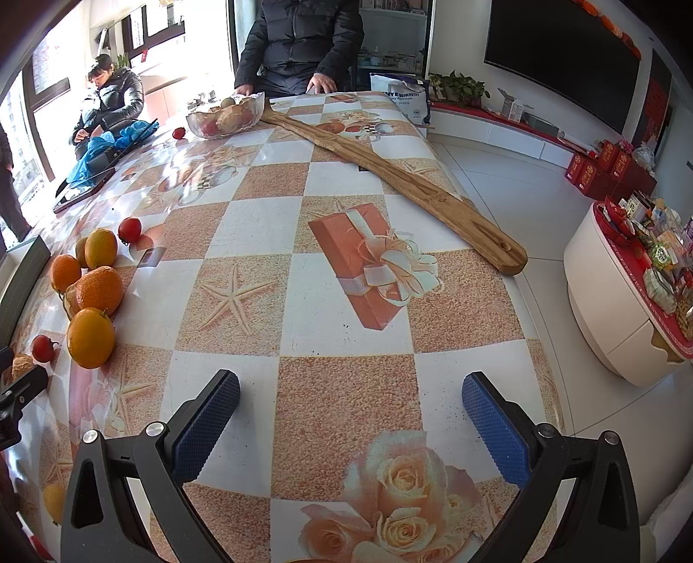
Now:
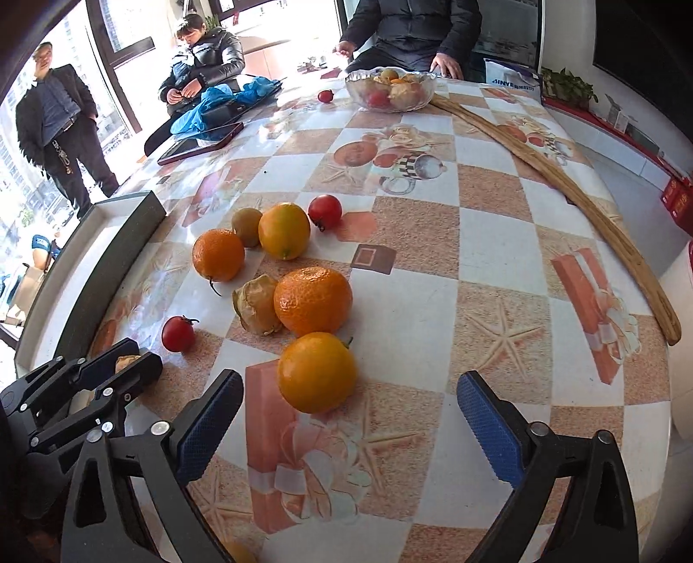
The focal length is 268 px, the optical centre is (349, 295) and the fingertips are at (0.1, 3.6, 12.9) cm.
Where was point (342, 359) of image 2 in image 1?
[99, 328]
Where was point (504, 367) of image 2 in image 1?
[226, 322]
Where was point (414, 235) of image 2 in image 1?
[183, 233]
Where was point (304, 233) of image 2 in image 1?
[110, 249]
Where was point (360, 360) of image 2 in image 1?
[124, 331]
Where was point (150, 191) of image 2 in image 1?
[38, 236]
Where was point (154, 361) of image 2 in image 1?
[40, 372]
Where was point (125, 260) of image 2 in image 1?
[23, 294]
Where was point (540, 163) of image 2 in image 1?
[337, 144]
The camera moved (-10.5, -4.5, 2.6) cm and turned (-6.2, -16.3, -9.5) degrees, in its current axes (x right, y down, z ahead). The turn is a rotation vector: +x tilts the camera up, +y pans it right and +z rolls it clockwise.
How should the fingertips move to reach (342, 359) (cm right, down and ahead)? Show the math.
In image 1: (99, 328)
Lens distortion: too large to triangulate
Depth ≈ 10.5 cm
Right of the camera = (x - centre x) × depth / focal length = (342 - 349) × 10.5 / 268 = -0.3 cm
Down from the camera = (y - centre y) × depth / focal length = (359 - 295) × 10.5 / 268 = 2.5 cm
Offset = (right, down, depth) - fingertips = (-0.3, 2.5, 10.5) - (0.1, 3.6, 12.9) = (-0.4, -1.1, -2.4) cm
Is that point where the fingertips would close? maybe
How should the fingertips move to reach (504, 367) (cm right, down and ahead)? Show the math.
In image 1: (226, 322)
Lens distortion: too large to triangulate
Depth ≈ 11.7 cm
Right of the camera ≈ 8.0 cm
Down from the camera ≈ 3.6 cm
Offset = (right, down, depth) - fingertips = (8.0, 3.6, 11.7) - (0.1, 3.6, 12.9) = (7.9, 0.0, -1.2) cm
Is that point where the fingertips would close? no
